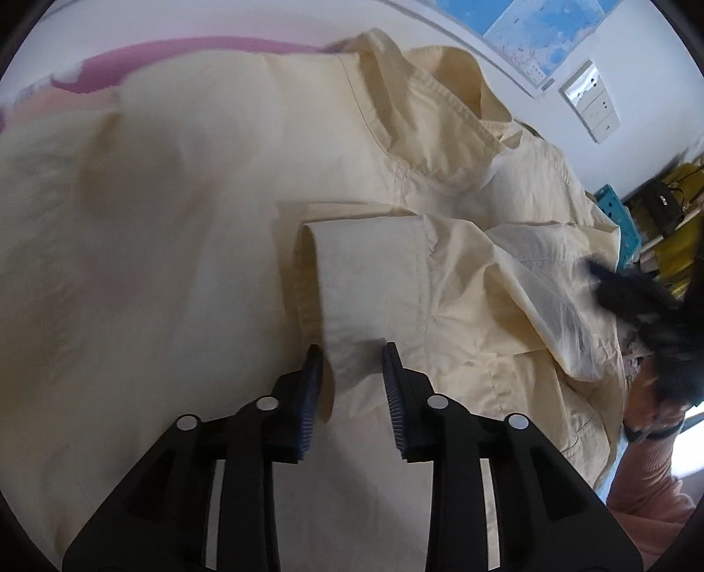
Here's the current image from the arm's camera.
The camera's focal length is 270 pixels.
**What's the z-distance of the large cream jacket at x=176, y=220 from the camera in cm?**
11.7 cm.

**How far is the point at x=229, y=306 from the point at x=428, y=401 in cm?**
10.2 cm.

**Order the point at x=428, y=401 and the point at x=173, y=405 by distance to the camera: which is closest?**
The point at x=428, y=401.

**quick check: the point at x=238, y=147 or the point at x=192, y=350 closer to cam?**
The point at x=192, y=350.

